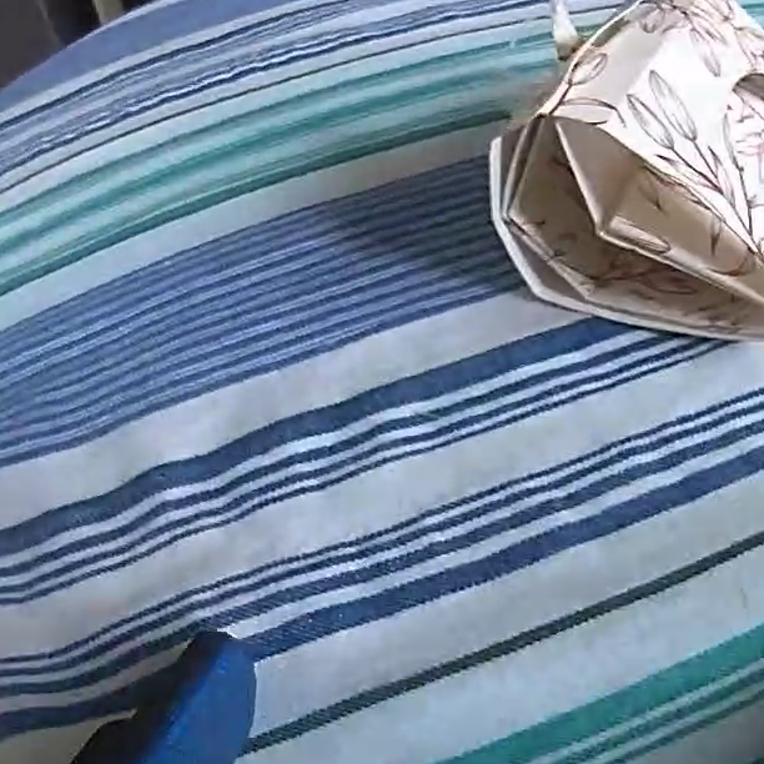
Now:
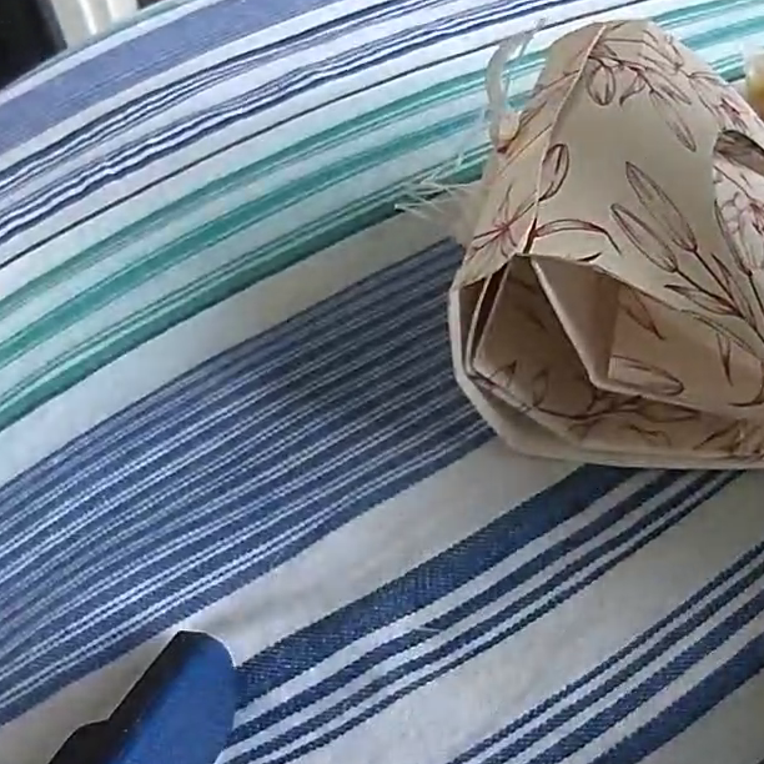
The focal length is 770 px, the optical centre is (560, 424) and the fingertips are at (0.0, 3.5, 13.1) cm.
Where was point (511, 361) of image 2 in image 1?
[541, 218]
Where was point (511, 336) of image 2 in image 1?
[543, 197]
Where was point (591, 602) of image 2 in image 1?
[567, 415]
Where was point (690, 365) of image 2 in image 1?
[682, 235]
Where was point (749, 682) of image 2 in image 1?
[686, 508]
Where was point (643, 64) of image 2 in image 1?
[693, 10]
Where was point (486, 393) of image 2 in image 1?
[517, 240]
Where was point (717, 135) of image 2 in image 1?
[746, 73]
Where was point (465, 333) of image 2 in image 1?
[503, 181]
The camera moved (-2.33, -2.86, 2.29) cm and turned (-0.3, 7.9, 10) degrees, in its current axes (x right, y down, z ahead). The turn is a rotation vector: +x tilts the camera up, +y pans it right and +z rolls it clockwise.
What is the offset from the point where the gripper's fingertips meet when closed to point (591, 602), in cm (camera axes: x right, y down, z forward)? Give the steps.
Same point in image 1: (567, 415)
Lens distortion: small
With the camera's turn undone = (567, 415) rotated by (0.3, -7.9, -10) degrees = (459, 419)
Parallax in y = 419 − 602 = -183 px
Pixels from centre = 419 − 424 = -5 px
Depth = (focal length × move down − pixels from centre × move ahead) / parallax = (770 × (-2.86) − (-5) × 2.29) / (-183) = (-2202.2 − (-11.45)) / (-183) = -2190.75 / (-183) = 12.0 cm
Right of the camera = (x − centre x) × depth / focal length = (591 − 560) × 12.0 / 770 = 0.5 cm
Down from the camera = (y − centre y) × depth / focal length = (602 − 424) × 12.0 / 770 = 2.8 cm
Offset = (right, down, depth) − fingertips = (0.5, 2.8, 12.0) − (0.0, 3.5, 13.1) = (0.5, -0.7, -1.1) cm
Between the fingers? yes
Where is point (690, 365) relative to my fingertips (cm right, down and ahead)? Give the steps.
Same point in image 1: (682, 235)
Lens distortion: small
With the camera's turn undone = (682, 235) rotated by (0.3, -7.9, -10) degrees = (541, 224)
Parallax in x = 541 − 690 = -149 px
Pixels from centre = 541 − 560 = -19 px
Depth = (focal length × move right − pixels from centre × move ahead) / parallax = (770 × (-2.33) − (-19) × 2.29) / (-149) = (-1794.1 − (-43.51)) / (-149) = -1750.59 / (-149) = 11.7 cm
Right of the camera = (x − centre x) × depth / focal length = (690 − 560) × 11.7 / 770 = 2.0 cm
Down from the camera = (y − centre y) × depth / focal length = (365 − 424) × 11.7 / 770 = -0.9 cm
Offset = (right, down, depth) − fingertips = (2.0, -0.9, 11.7) − (0.0, 3.5, 13.1) = (2.0, -4.4, -1.4) cm
Between the fingers? no
